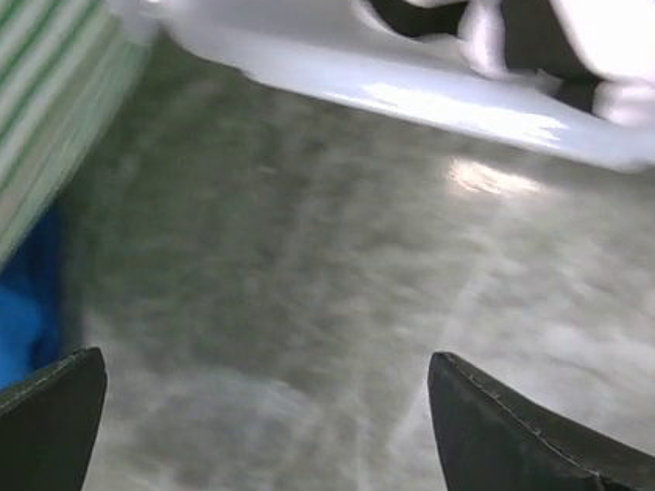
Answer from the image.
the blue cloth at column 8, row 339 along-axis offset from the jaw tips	0.190 metres.
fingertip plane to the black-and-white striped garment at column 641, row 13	0.060 metres.
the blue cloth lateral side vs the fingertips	Left.
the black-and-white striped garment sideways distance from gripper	Right: 0.088 metres.
